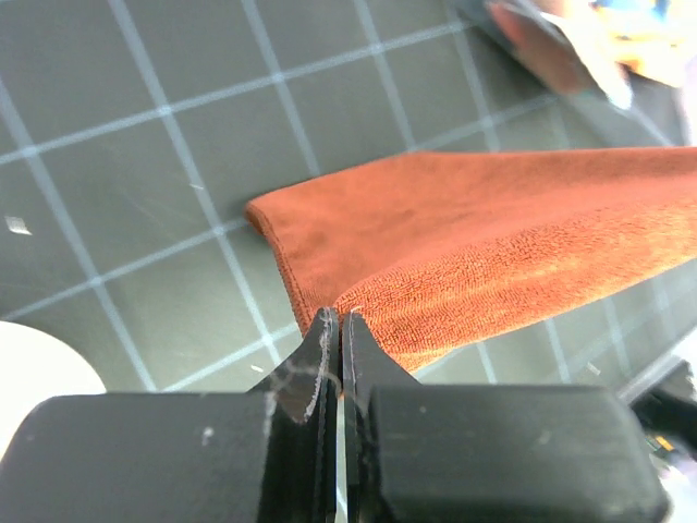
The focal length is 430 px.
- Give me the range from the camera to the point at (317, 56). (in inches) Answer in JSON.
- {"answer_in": 15.9}
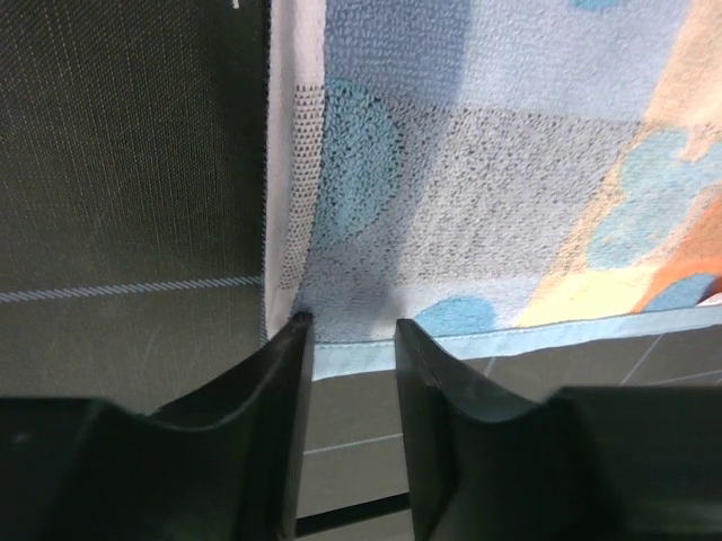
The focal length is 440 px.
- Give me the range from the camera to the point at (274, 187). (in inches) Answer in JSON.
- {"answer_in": 4.5}
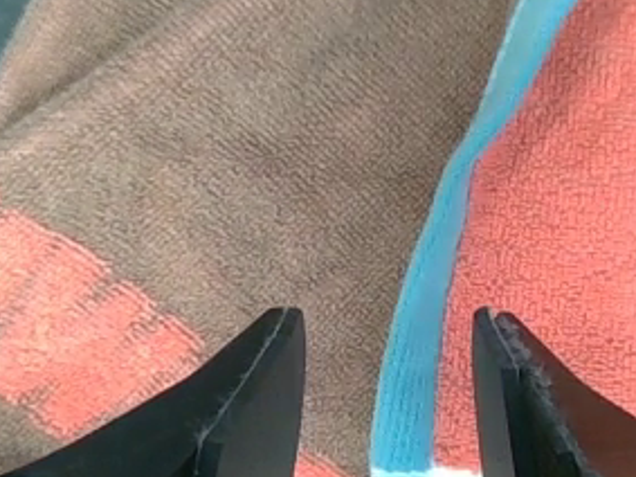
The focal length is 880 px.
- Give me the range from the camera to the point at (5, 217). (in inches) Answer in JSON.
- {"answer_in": 7.3}
